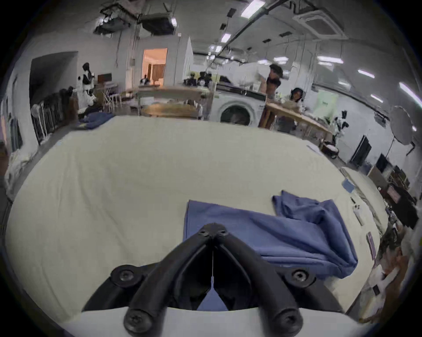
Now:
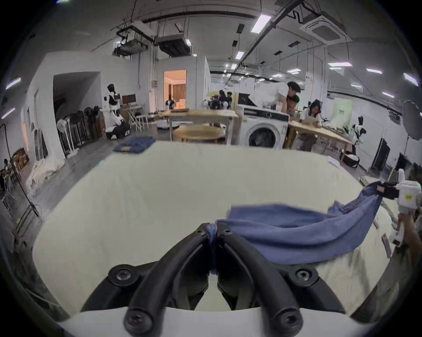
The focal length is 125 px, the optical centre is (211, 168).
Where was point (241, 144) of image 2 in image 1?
[212, 120]
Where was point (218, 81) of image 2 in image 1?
[201, 63]
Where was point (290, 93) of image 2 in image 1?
[271, 75]
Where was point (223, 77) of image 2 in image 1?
[207, 60]
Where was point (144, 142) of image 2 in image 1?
[102, 117]
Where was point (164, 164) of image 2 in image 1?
[113, 137]
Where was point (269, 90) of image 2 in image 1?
[248, 70]
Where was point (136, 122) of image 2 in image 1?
[110, 101]
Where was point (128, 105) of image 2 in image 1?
[103, 84]
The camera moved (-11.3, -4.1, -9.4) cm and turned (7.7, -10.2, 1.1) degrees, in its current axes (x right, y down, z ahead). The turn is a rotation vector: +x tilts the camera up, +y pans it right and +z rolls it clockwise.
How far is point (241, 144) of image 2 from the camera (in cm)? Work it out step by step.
Match in image 1: (212, 120)
Lens distortion: small
Without the rotation = (212, 120) rotated by (-7.7, 10.2, -1.1) degrees = (233, 138)
Parallax in x = 233 - 241 = -8 px, too small to triangulate
Depth by eye ≈ 141.8 cm
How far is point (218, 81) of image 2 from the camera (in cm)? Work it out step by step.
Match in image 1: (201, 63)
Lens distortion: too large to triangulate
Depth by eye ≈ 677.1 cm
